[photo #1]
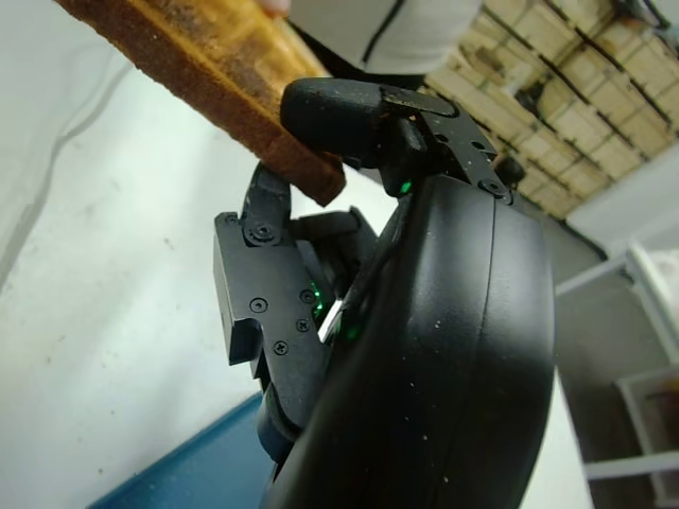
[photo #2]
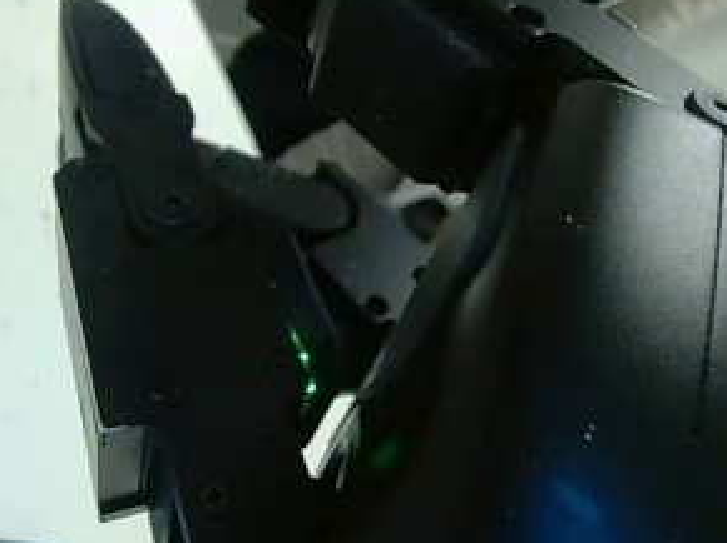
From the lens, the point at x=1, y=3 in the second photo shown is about 35 centimeters away.
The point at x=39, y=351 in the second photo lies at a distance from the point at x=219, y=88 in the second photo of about 29 centimeters.
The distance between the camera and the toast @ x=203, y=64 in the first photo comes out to 10 centimeters.
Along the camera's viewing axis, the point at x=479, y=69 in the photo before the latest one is 347 centimeters out.
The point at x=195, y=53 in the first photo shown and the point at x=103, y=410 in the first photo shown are 20 centimeters apart.
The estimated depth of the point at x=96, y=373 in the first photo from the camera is 19 centimeters.
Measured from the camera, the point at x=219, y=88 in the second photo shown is 54 centimeters away.
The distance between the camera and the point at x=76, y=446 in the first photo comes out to 17 centimeters.
